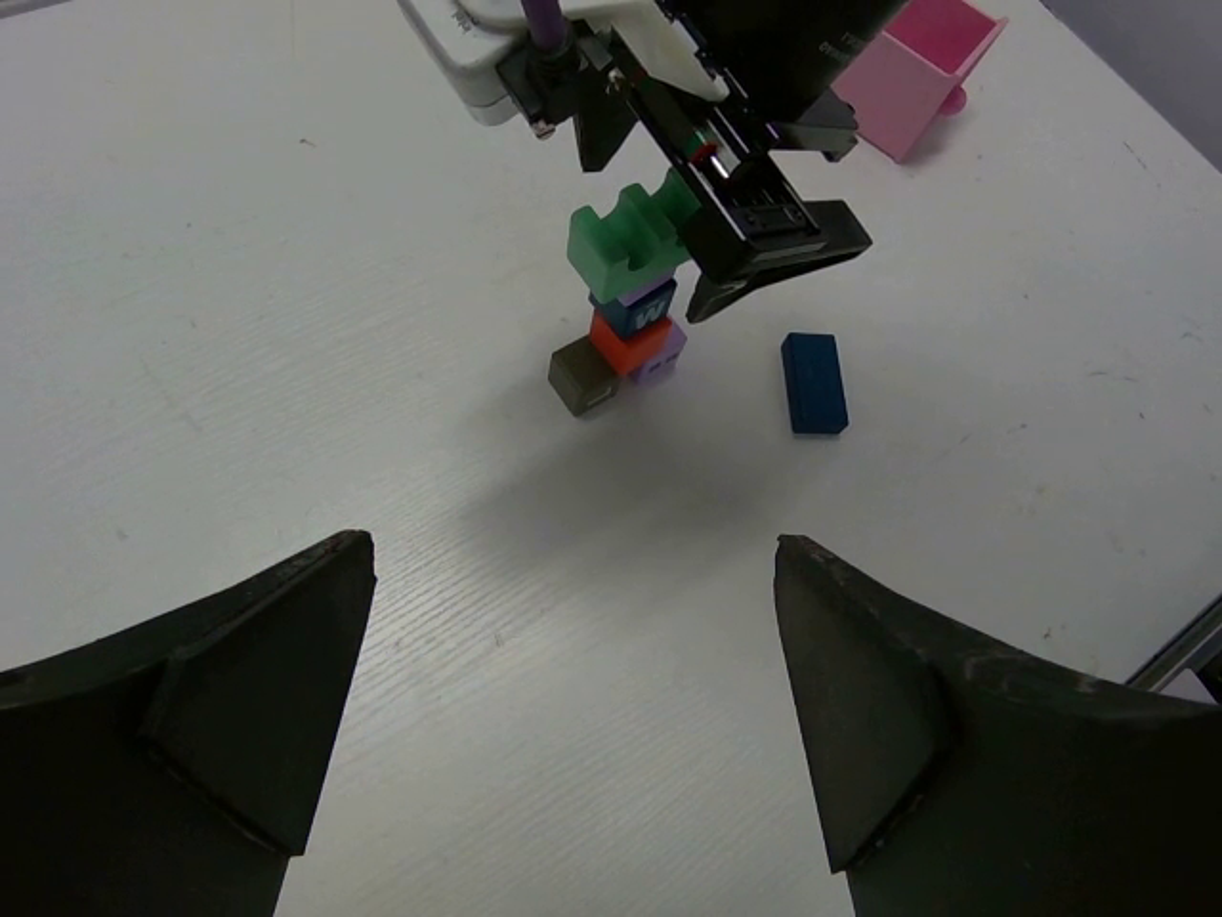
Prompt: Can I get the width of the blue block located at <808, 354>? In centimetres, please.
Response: about 3.2 centimetres

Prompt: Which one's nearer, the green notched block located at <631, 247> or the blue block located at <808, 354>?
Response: the green notched block

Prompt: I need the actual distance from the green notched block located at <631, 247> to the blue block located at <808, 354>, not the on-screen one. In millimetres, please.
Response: about 169 millimetres

